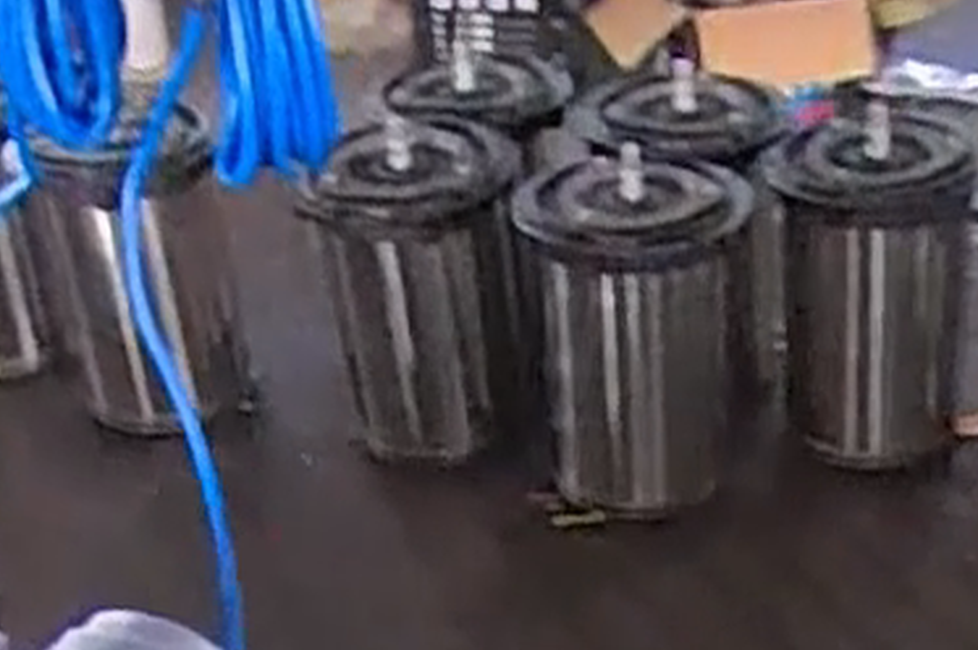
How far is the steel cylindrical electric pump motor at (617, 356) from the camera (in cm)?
107.2
